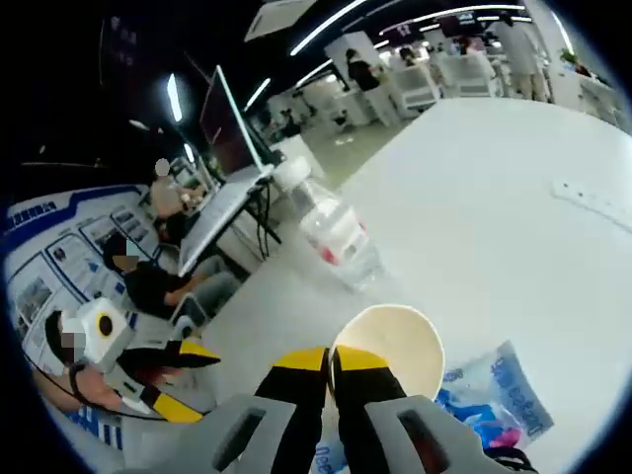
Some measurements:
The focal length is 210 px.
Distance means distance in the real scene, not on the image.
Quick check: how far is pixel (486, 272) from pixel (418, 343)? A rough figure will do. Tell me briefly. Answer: They're about 146 mm apart.
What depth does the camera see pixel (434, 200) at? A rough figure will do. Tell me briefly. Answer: Somewhere near 295 mm.
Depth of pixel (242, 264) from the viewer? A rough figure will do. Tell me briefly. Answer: It's 1708 mm away.
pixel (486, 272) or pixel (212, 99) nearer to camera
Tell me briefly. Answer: The nearer one is pixel (486, 272).
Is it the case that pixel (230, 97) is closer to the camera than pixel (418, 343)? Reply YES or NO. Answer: NO
